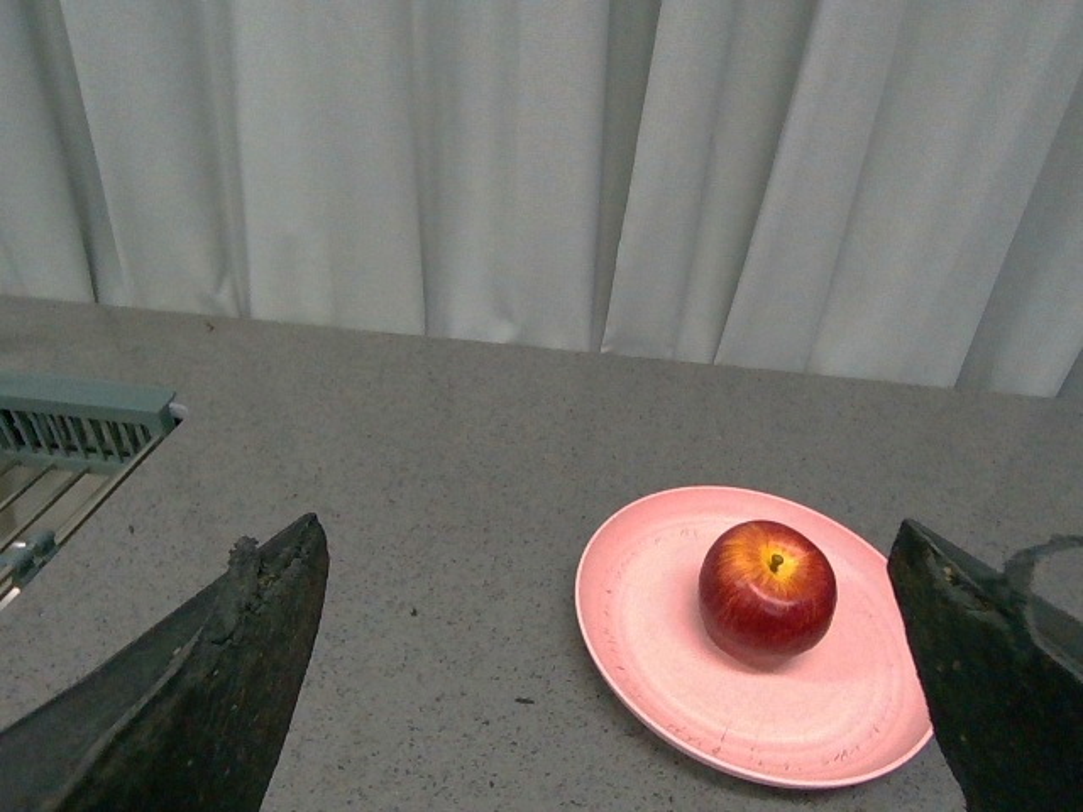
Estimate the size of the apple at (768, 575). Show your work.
True size ≈ 8.3 cm
Opposite edges: (768, 521), (768, 663)
Size in the image = 663 − 521 = 142 px
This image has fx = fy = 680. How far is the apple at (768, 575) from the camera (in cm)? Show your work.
Depth = focal length × true size / size in the image = 680 × 8.3 / 142 = 39.7 cm
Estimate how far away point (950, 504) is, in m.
0.57
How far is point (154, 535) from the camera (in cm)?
48.6
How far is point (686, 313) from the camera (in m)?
0.72
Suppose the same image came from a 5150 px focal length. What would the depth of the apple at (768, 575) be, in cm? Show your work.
Depth = focal length × true size / size in the image = 5150 × 8.3 / 142 = 301.0 cm
